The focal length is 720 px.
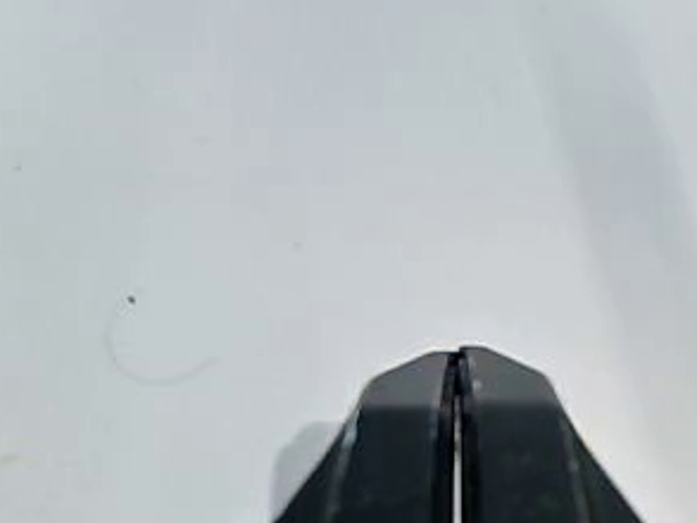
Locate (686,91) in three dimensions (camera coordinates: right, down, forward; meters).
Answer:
(0.084, -0.043, 0.174)

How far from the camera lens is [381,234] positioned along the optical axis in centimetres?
16.5

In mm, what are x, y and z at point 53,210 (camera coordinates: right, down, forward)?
(-68, -11, 183)

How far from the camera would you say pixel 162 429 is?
0.493 feet

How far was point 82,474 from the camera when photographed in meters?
0.148

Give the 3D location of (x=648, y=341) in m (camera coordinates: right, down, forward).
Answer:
(0.062, 0.016, 0.142)

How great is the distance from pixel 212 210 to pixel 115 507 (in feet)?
0.226

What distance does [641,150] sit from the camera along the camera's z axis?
6.56 inches

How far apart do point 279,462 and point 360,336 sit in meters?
0.031

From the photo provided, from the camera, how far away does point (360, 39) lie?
7.81 inches

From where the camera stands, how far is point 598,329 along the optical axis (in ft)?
0.475

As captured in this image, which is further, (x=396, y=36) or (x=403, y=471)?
(x=396, y=36)

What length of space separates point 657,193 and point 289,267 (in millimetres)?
86

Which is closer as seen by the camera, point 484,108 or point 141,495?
point 141,495

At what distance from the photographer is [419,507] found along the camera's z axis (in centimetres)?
6.5

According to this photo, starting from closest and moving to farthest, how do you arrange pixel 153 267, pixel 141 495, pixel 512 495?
1. pixel 512 495
2. pixel 141 495
3. pixel 153 267

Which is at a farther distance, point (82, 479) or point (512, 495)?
point (82, 479)

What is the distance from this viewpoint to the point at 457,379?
8.8 cm

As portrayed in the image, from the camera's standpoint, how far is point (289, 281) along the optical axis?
163 mm

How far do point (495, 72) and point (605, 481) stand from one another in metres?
0.138

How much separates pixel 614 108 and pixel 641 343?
0.210ft

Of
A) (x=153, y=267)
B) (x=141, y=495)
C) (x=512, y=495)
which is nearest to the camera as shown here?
(x=512, y=495)

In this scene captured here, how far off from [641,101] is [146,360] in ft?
0.428
